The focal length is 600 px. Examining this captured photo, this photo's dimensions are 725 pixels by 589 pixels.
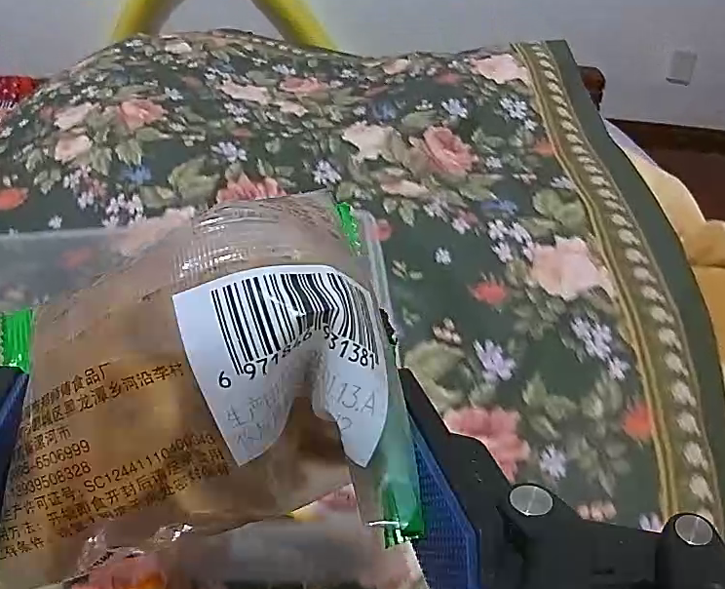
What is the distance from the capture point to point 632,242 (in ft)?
1.254

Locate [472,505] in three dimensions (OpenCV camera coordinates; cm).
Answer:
(1.7, 3.0, 8.3)

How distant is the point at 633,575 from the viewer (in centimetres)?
7.4

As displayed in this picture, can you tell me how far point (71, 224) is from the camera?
0.374m

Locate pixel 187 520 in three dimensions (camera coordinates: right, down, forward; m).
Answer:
(-0.030, 0.042, 0.103)

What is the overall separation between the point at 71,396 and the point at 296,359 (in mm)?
40

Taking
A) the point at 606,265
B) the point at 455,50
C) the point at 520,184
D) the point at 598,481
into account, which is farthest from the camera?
the point at 455,50

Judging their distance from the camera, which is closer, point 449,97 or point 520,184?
point 520,184

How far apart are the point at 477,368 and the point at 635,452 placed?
3.88 inches

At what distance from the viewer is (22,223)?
0.367 metres

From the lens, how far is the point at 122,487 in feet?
0.313

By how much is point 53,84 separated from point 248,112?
0.237 m

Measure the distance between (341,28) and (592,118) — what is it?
100.2 cm

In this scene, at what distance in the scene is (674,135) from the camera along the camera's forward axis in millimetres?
1578

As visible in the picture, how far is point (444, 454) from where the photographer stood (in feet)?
0.309

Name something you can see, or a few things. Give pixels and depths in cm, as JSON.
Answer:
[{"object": "green-edged snack packet", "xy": [198, 395], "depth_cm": 9.4}, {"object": "floral quilt", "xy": [510, 210], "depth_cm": 41.0}]

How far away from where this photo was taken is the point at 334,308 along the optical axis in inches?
3.85
